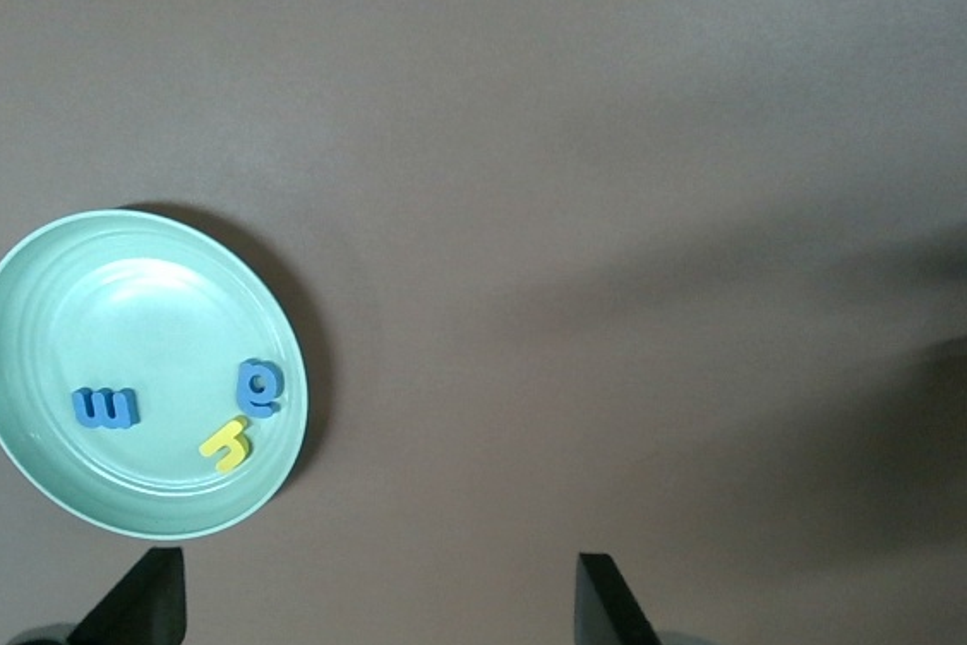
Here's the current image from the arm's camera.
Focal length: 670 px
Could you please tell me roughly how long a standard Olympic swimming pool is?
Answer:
50 metres
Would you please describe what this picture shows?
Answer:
A light green plate holding two blue letter-shaped pieces and one yellow one sits on a plain brownish-grey surface, with two dark gripper fingers at the bottom edge.
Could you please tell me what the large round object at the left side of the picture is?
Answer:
A light green plate
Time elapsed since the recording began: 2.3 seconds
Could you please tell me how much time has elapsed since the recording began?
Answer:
2.3 seconds have elapsed since the recording began.
Figure out whether the green plate seen at (129,302) lies left or right of the hand. Tell me briefly.
Answer:
My answer: left.
